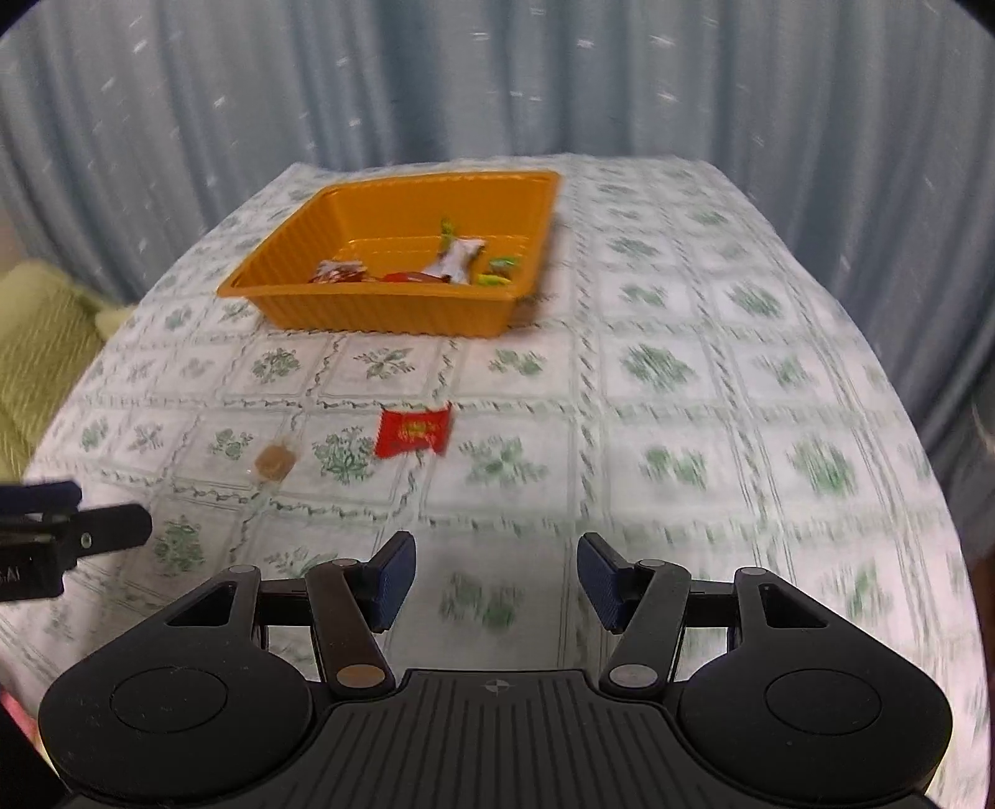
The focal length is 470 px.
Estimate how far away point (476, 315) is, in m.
0.32
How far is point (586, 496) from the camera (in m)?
0.25
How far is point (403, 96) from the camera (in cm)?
68.1
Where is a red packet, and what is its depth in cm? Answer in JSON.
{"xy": [414, 431], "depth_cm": 28.1}
